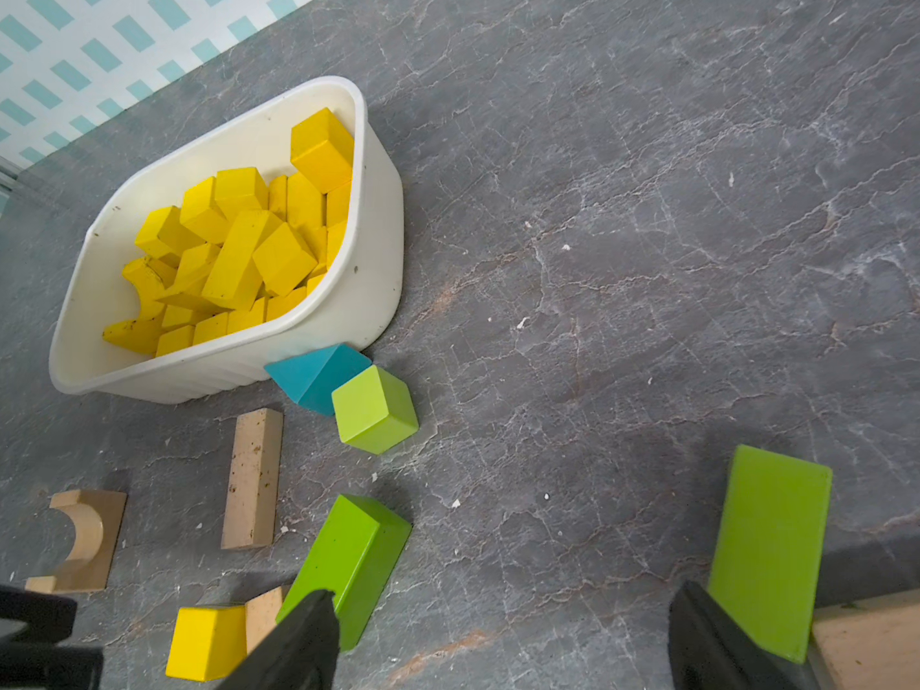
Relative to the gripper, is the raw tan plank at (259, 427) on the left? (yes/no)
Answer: yes
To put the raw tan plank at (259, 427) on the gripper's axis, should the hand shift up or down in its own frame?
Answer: down
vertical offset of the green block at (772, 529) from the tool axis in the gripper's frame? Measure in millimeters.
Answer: 20 millimeters down
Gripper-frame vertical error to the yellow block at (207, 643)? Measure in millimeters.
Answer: 117 millimeters down
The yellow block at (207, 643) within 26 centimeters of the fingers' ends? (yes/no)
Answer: yes
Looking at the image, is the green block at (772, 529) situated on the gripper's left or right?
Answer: right
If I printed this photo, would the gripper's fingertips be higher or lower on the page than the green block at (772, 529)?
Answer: lower
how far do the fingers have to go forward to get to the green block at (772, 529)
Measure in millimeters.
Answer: approximately 47 millimeters
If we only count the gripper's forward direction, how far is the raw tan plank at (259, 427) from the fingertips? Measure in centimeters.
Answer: approximately 16.2 centimeters
